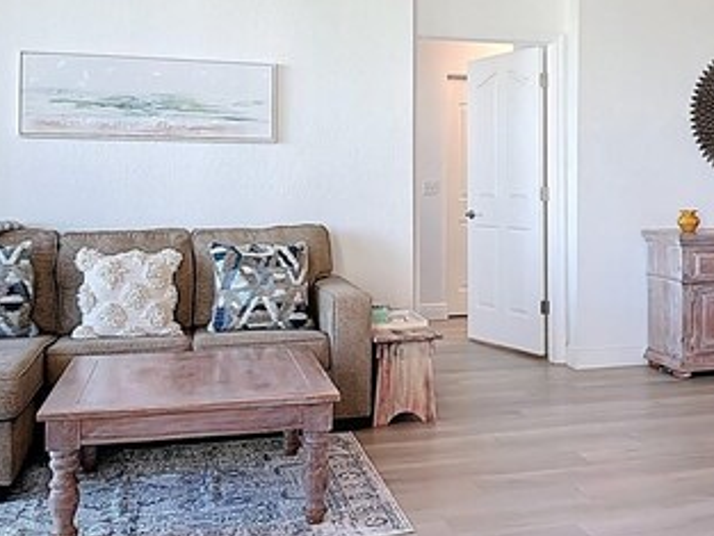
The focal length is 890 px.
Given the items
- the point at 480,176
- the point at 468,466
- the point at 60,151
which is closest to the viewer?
the point at 468,466

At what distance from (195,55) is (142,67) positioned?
29cm

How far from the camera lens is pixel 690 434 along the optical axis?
13.7 ft

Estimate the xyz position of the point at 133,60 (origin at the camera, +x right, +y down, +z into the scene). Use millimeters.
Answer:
(-1226, -1164, 5095)

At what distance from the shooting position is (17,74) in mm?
5018

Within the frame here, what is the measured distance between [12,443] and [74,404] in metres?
0.65

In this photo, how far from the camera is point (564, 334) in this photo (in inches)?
231

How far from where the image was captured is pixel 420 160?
7620 millimetres

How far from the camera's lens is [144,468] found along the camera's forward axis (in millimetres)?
4054

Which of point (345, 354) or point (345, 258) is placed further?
point (345, 258)

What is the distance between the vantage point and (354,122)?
5365 mm

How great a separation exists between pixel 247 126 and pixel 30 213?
4.01 feet

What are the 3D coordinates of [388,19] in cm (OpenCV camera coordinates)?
(19, -152, 534)

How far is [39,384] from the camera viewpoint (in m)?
4.01

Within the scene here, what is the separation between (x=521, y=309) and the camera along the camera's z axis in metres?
6.16

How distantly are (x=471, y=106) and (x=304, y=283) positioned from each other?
8.59ft

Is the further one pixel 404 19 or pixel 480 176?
pixel 480 176

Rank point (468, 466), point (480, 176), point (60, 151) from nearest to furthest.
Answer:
point (468, 466) → point (60, 151) → point (480, 176)

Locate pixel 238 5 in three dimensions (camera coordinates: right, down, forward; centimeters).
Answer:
(-68, -152, 518)

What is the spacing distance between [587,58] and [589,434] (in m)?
2.56

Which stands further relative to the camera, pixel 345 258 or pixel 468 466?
pixel 345 258

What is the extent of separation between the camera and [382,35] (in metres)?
5.33

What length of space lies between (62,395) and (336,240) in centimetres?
237
